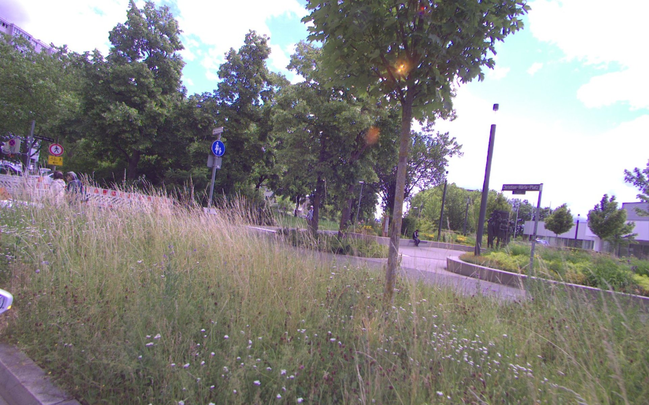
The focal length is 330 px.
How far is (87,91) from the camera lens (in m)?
18.3

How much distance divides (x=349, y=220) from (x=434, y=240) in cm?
1651

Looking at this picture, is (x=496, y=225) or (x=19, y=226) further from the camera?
(x=496, y=225)

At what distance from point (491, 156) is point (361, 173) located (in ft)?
16.6

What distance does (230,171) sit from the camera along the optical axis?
20.0 m

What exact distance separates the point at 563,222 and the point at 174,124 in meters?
35.7

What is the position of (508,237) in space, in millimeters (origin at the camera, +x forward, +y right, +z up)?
(22629, 12373, -1661)

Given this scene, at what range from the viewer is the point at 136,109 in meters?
19.5

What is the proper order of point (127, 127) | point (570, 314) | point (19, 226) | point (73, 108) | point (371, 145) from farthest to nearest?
point (73, 108) → point (127, 127) → point (371, 145) → point (19, 226) → point (570, 314)

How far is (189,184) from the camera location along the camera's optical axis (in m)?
19.0

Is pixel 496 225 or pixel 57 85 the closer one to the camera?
pixel 496 225

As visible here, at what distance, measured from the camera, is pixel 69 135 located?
1830 cm

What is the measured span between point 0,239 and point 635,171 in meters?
19.6

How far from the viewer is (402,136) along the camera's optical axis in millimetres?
3887

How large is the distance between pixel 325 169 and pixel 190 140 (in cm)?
1063

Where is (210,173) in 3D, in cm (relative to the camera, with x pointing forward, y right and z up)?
(2074, -721, 229)

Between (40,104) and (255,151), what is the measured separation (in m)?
24.9

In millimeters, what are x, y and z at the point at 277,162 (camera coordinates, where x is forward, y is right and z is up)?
(21550, -3158, 3046)

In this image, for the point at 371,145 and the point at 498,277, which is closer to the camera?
the point at 498,277

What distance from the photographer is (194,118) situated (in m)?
19.3

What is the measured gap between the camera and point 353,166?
1422cm

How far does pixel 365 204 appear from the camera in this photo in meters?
50.6

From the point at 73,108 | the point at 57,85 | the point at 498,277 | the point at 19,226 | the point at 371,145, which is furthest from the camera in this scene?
the point at 57,85
